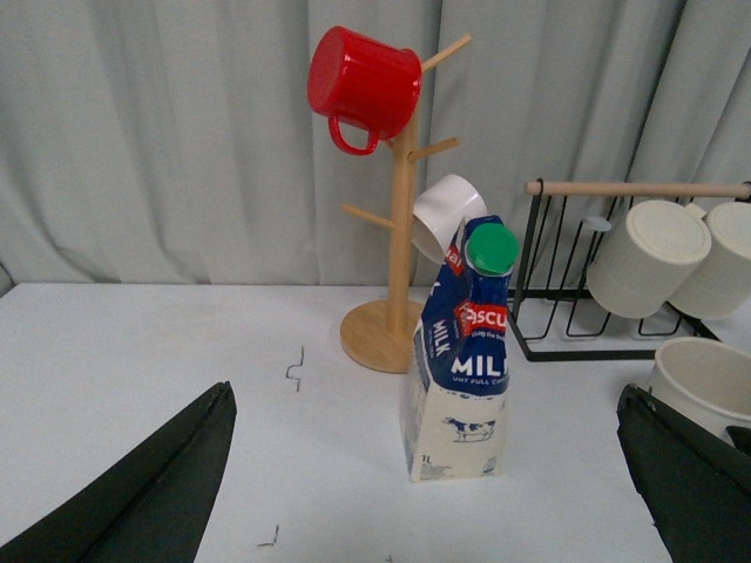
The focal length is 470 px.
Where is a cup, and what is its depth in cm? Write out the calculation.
Position in the image: (364, 81)
Edge pixels: (341, 149), (377, 41)
Apparent span = sqrt((377 - 341)^2 + (149 - 41)^2) = 114 px
Real span ≈ 8.2 cm
Distance = focal length * real span / apparent span = 470 * 8.2 / 114 = 33.8 cm
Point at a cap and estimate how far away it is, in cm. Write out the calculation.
Position in the image: (494, 245)
Edge pixels: (474, 231), (511, 268)
Apparent span = sqrt((511 - 474)^2 + (268 - 231)^2) = 52 px
Real span ≈ 3.2 cm
Distance = focal length * real span / apparent span = 470 * 3.2 / 52 = 28.9 cm
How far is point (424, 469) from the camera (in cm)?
36.7
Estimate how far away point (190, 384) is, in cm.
47.0
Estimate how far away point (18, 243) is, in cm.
57.9
